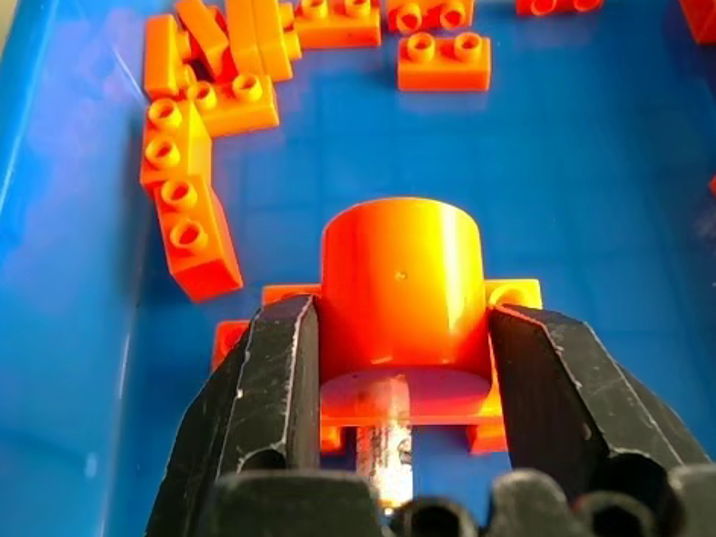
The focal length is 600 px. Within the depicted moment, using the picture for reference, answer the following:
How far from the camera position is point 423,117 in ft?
0.66

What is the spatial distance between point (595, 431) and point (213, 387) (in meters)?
0.04

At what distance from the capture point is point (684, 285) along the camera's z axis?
0.16m

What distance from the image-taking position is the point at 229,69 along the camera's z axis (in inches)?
8.10

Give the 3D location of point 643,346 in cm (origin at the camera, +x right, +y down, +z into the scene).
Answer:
(7.4, 2.0, 15.3)

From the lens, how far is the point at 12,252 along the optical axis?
0.12 meters

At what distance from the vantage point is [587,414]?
66 millimetres

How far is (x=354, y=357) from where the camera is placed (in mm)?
101

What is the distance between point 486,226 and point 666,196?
0.178 feet

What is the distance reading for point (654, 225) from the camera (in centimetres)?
17.1

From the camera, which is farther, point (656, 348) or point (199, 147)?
point (199, 147)

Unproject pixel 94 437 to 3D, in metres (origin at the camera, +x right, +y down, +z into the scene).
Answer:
(-0.064, 0.041, 0.143)

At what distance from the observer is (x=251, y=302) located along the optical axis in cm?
16.7

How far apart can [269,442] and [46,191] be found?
0.10 meters

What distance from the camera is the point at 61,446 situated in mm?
129

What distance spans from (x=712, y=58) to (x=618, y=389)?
179 millimetres

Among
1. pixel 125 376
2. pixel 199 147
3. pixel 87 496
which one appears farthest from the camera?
pixel 199 147

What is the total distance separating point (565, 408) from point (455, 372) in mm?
29

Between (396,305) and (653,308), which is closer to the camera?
(396,305)

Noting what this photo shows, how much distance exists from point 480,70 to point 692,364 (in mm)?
110

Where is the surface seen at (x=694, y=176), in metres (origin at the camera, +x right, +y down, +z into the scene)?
(0.101, -0.027, 0.179)

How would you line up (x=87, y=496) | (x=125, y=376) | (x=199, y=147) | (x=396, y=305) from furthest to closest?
(x=199, y=147)
(x=125, y=376)
(x=87, y=496)
(x=396, y=305)

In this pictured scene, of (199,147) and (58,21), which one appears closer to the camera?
(58,21)
